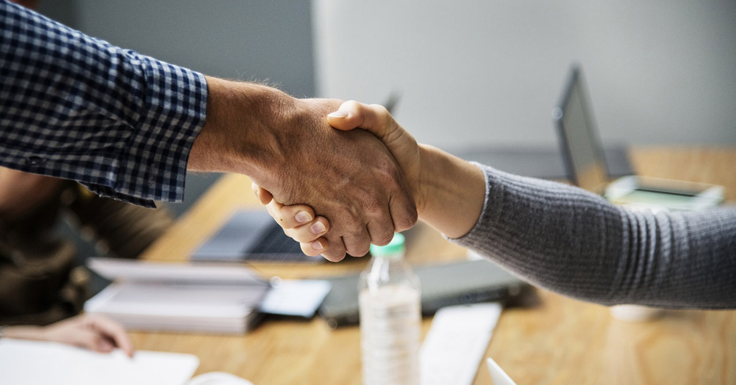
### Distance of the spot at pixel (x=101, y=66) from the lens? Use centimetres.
79.9 centimetres or so.

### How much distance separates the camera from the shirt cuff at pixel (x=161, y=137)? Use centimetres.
83.9 centimetres, roughly.

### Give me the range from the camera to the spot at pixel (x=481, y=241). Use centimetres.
Estimated at 93.0 centimetres.

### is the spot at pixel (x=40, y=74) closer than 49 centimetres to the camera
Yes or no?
no

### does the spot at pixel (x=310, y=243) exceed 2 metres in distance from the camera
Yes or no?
no

